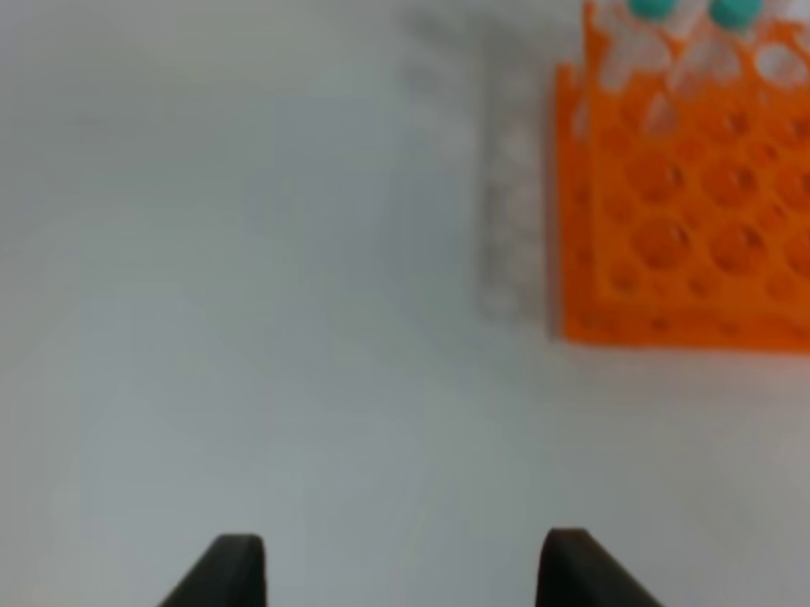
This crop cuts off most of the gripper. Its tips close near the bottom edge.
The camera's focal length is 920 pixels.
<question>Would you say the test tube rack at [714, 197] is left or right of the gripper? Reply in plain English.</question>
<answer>The test tube rack at [714, 197] lies to the gripper's right.</answer>
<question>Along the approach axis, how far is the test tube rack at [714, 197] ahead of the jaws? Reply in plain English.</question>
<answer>In the gripper's forward direction, the gap from the tips to the test tube rack at [714, 197] measures 34.8 centimetres.</answer>
